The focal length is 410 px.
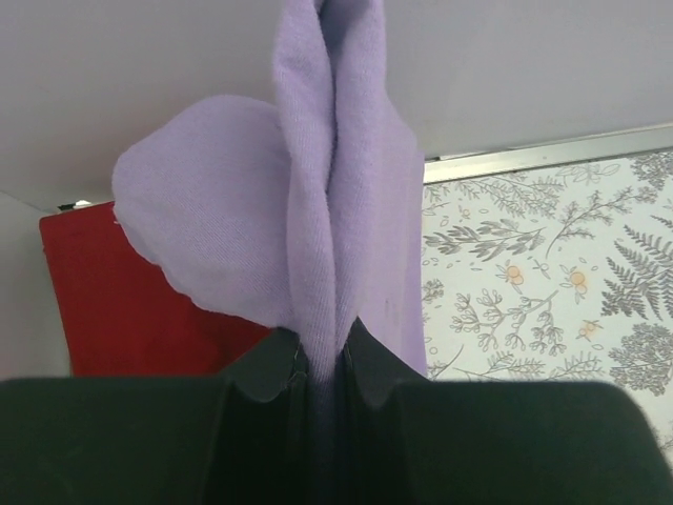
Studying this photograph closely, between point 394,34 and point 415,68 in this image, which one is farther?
point 415,68

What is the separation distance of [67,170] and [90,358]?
0.149m

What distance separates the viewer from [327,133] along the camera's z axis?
11.1cm

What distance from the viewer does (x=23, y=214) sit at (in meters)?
0.349

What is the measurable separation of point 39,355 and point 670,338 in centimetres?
53.7

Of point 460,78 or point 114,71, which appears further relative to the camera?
point 460,78

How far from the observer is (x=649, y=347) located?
0.352 metres

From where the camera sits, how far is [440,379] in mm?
346

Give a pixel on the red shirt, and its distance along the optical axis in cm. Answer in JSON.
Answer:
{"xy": [116, 295], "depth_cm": 33.3}

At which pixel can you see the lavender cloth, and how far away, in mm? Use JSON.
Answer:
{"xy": [315, 210], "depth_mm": 105}

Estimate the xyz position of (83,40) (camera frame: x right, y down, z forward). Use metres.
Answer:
(-0.120, -0.106, 0.200)

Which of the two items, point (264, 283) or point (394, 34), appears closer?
point (264, 283)

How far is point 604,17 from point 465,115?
108 mm

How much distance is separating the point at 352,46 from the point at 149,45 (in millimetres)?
152

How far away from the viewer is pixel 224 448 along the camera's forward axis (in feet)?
0.138

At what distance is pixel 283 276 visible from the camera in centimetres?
11.8

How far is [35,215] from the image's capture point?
14.33 inches

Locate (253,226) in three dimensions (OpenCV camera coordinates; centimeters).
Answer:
(-2.2, -0.9, 12.3)

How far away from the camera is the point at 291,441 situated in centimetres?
7.3
